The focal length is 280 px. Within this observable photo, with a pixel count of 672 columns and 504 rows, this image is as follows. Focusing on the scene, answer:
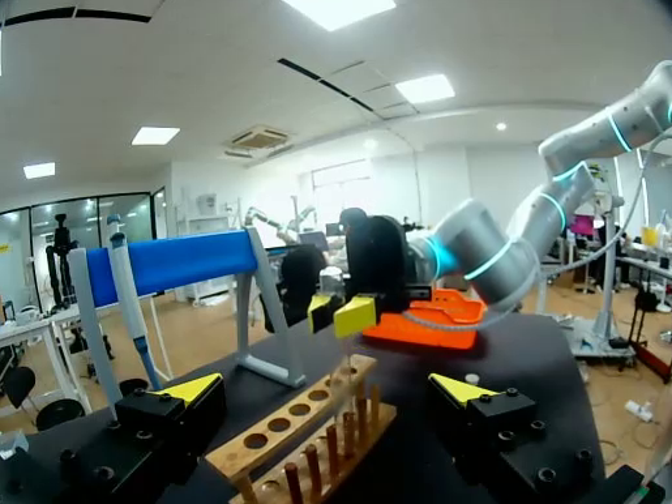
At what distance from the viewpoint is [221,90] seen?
241.8 centimetres

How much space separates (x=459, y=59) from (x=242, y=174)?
14.785 ft

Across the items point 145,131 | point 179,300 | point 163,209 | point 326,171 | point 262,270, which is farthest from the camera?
point 326,171

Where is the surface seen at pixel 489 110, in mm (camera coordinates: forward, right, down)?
(2978, 2078, -1958)

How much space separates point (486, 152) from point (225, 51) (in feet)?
14.974

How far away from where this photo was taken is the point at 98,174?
3.564 metres

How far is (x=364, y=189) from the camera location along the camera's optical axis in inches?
231.19

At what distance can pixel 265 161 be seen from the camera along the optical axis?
500.3 cm

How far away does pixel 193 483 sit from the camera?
0.638 ft

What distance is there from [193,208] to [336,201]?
3.101 m

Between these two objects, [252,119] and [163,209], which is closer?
[252,119]

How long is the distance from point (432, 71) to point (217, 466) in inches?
128.00

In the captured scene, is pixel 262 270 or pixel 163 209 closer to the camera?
pixel 262 270

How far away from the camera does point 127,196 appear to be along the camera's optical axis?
448.3 cm

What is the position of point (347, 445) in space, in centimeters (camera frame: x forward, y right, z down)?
(24.1, 1.5, 20.3)

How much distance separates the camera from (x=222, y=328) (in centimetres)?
296.6

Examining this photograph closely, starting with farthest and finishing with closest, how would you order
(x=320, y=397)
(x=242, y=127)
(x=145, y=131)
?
(x=242, y=127) → (x=145, y=131) → (x=320, y=397)

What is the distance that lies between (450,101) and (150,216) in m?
5.895

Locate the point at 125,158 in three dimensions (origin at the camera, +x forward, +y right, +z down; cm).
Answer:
(340.1, -339.4, -163.8)

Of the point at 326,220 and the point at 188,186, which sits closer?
the point at 188,186

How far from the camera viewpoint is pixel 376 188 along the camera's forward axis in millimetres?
5719

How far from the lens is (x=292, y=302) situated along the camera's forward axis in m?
1.635

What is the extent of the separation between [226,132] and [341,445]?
166.38 inches
